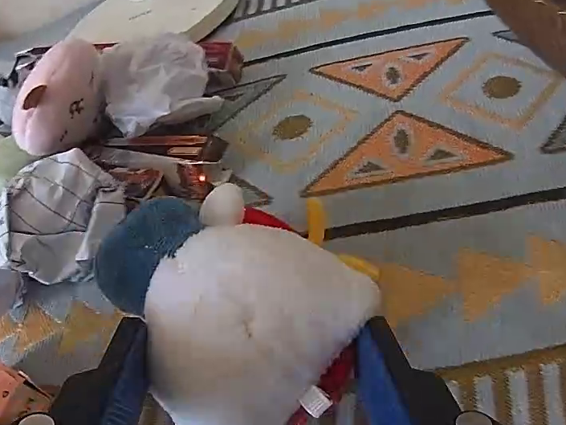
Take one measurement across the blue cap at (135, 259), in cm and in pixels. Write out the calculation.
Real size ≈ 3.8 cm
Edges: (108, 300), (176, 198)
Size in pixels = sqrt((176 - 108)^2 + (300 - 198)^2) = 123 px
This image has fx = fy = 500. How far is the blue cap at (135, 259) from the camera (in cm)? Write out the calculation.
Depth = focal length * real size / size in pixels = 500 * 3.8 / 123 = 15.4 cm
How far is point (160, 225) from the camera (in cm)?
14.7
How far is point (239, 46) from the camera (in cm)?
30.0
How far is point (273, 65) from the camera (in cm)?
27.3
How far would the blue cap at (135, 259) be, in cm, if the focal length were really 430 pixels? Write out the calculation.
Depth = focal length * real size / size in pixels = 430 * 3.8 / 123 = 13.3 cm
